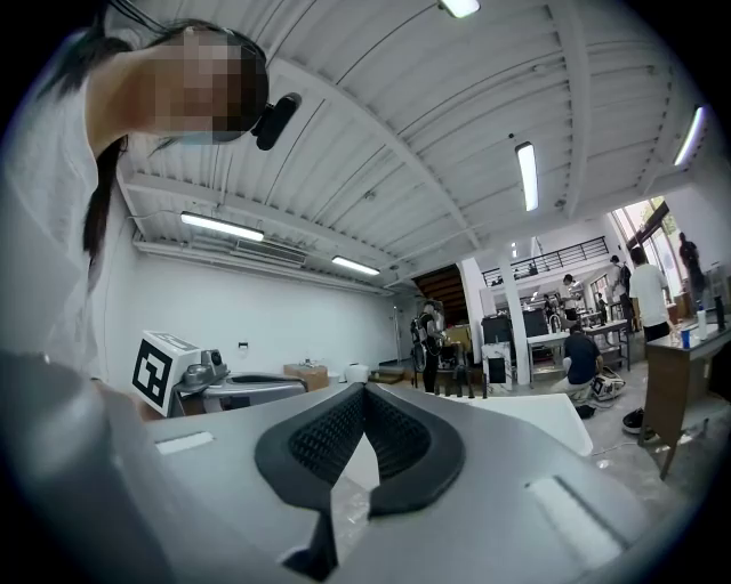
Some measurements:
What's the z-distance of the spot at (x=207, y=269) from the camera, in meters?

About 2.551 m.

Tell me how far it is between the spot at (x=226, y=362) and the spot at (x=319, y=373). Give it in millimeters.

About 1684 mm.

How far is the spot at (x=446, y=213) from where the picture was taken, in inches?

About 95.6 in.

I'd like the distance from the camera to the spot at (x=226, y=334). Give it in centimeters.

About 257.1 cm.

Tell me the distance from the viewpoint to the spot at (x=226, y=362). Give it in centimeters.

About 245.0 cm.

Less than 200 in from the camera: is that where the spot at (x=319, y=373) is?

Yes.

